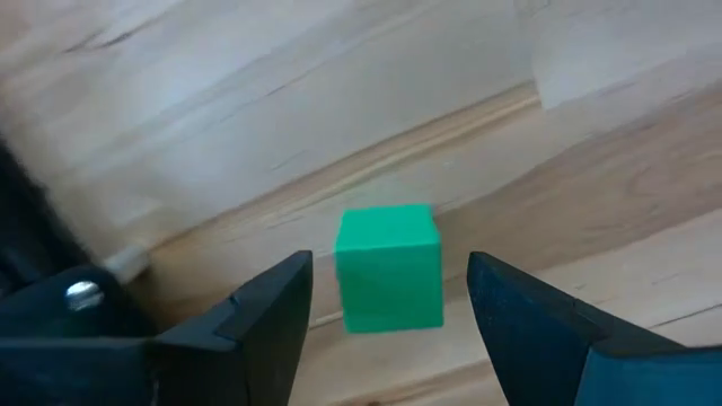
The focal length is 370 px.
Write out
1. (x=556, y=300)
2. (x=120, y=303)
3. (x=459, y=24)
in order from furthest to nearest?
(x=120, y=303) > (x=459, y=24) > (x=556, y=300)

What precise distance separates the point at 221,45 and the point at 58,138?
0.234 ft

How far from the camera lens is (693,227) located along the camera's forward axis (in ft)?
0.421

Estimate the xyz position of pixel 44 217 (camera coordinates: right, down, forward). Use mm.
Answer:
(-118, 4, 134)

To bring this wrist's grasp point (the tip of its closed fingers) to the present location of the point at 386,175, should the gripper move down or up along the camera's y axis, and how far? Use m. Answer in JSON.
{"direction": "up", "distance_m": 0.030}

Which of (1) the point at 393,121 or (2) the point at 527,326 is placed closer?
(2) the point at 527,326

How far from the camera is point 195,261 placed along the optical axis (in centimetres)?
14.5

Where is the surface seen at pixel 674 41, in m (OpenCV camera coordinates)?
(0.093, -0.049, 0.108)

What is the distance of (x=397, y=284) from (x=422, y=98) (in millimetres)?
60

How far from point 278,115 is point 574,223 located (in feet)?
0.365

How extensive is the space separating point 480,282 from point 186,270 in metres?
0.114

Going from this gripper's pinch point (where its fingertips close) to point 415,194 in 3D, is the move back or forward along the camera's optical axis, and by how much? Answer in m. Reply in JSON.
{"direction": "forward", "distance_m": 0.020}

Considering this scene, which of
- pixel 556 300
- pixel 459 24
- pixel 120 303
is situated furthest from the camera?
pixel 120 303

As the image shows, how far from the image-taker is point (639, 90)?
0.372 feet

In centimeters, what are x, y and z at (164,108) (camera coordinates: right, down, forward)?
(-6.8, -3.3, 12.4)

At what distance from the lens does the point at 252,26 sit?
0.372 feet

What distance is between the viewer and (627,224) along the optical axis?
0.130m

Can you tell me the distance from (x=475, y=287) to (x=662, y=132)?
83mm

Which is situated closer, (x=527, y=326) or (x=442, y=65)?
(x=527, y=326)

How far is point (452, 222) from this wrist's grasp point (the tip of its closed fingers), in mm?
35

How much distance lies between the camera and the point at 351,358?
0.158 metres

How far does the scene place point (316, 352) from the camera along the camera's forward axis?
158 mm

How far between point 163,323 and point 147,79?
0.101 metres

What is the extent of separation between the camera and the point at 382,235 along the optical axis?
0.105 metres

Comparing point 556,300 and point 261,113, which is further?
point 261,113

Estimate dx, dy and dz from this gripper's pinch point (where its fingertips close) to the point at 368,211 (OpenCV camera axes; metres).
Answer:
(-0.008, -0.017, 0.019)

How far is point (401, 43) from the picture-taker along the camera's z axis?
11.3 cm
